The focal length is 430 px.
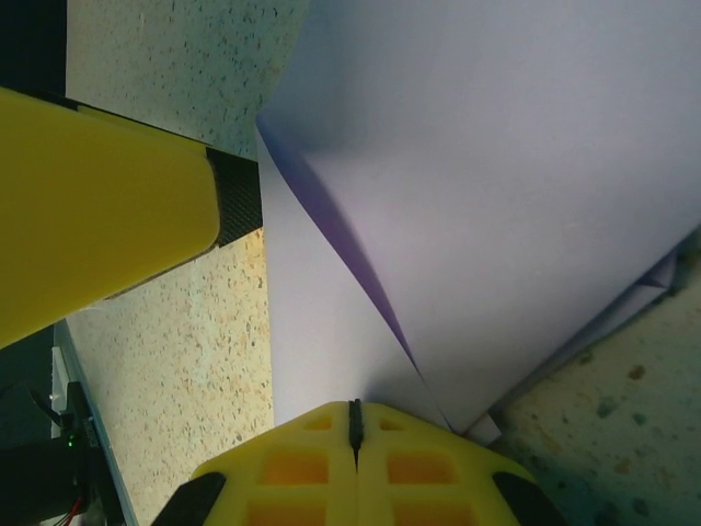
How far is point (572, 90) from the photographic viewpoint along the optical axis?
0.06 metres

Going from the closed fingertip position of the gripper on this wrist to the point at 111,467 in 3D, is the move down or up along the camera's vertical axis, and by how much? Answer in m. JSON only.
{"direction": "down", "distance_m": 0.119}

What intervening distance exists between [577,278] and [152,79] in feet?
0.81

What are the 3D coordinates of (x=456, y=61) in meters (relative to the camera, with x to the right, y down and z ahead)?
(0.019, -0.037, 0.077)

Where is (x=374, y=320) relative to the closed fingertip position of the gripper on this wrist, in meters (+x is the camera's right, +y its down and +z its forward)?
(0.003, -0.023, 0.001)

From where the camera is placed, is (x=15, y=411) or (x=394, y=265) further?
(x=15, y=411)

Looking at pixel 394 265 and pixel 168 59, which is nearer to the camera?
pixel 394 265

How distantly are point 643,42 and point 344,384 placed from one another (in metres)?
0.09

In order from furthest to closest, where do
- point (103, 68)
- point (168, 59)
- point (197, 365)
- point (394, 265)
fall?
point (103, 68) > point (168, 59) > point (197, 365) > point (394, 265)

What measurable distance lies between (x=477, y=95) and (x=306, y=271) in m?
0.06

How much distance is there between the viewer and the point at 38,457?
1.093ft

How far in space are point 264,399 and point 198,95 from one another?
12.9cm

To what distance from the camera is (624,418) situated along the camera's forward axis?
60 mm

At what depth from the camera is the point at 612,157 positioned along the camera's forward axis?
0.193 ft

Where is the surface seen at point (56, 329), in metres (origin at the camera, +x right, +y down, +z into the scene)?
(-0.414, 0.086, 0.594)

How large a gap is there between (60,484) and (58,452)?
26 millimetres

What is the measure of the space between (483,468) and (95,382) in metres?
0.40

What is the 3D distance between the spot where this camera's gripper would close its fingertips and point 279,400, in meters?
0.04

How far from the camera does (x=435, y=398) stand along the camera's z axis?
8.2 cm

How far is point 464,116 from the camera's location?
76 millimetres

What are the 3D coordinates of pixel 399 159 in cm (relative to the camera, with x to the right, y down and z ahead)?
(1.0, -2.2, 8.8)

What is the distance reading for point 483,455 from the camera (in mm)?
67

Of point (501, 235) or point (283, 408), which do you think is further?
point (283, 408)

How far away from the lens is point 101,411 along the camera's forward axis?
0.36 metres

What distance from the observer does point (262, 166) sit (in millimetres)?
124

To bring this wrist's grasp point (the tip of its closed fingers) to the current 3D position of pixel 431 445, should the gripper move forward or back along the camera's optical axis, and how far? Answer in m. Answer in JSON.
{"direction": "back", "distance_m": 0.022}

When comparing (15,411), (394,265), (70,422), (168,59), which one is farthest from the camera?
(15,411)
